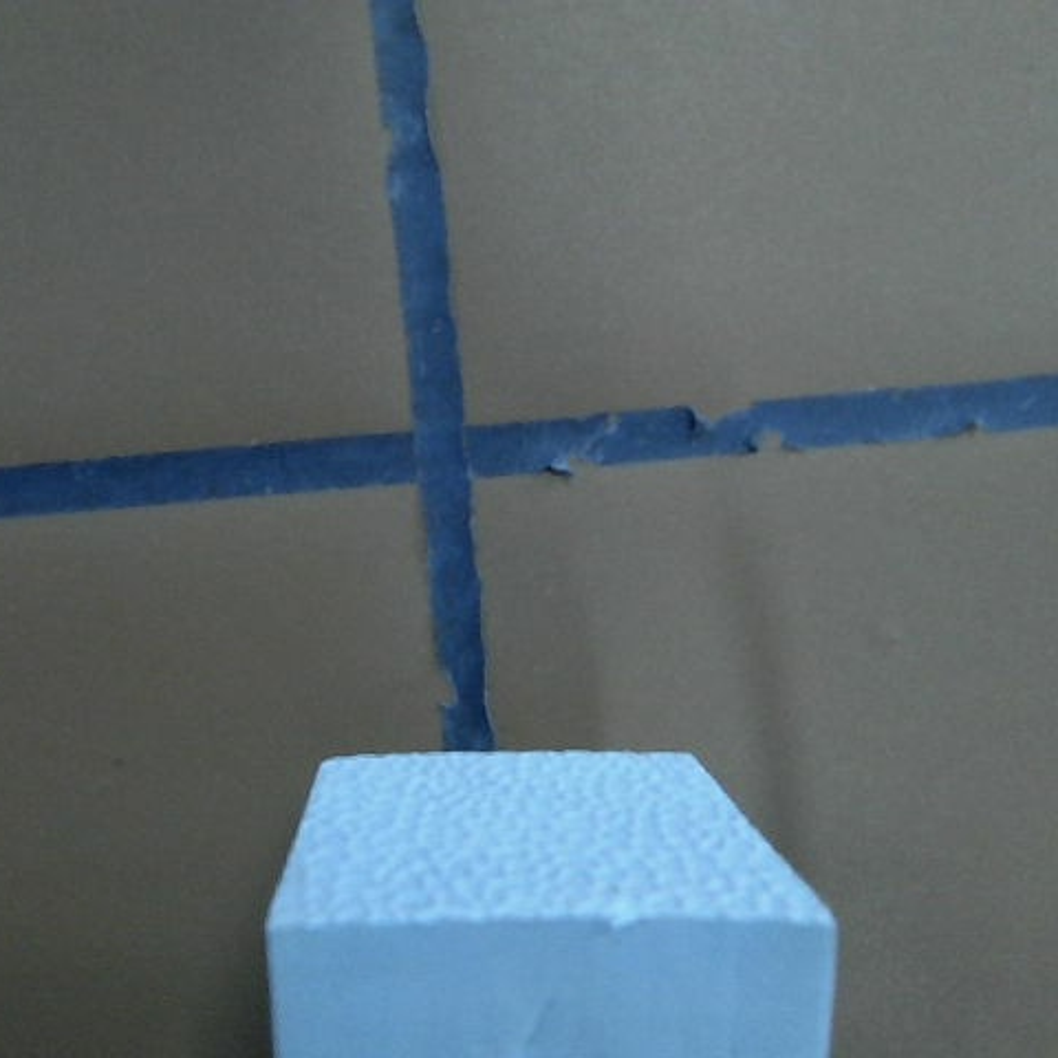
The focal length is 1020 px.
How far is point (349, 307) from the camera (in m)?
0.191
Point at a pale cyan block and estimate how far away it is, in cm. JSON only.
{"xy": [479, 904], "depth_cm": 11.7}
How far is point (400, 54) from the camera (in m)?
0.190
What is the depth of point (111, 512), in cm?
19.2
